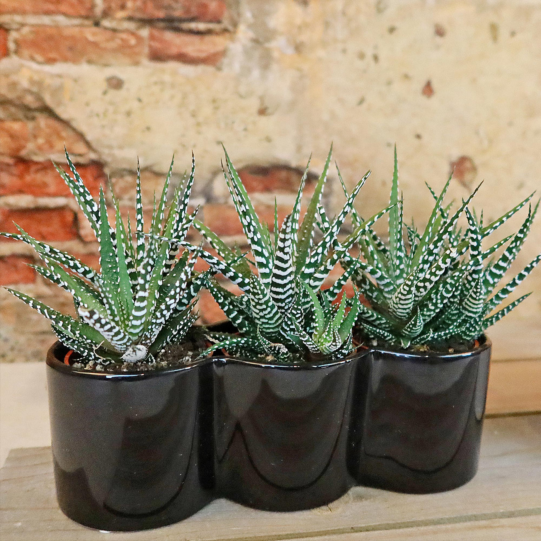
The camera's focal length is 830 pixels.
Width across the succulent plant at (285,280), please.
3.5 in
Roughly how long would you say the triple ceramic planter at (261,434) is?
7.6 in
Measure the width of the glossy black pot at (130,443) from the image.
3.4 in
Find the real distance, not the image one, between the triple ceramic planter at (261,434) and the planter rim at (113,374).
2.8 in
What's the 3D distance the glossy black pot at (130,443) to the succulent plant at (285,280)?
3.8 in
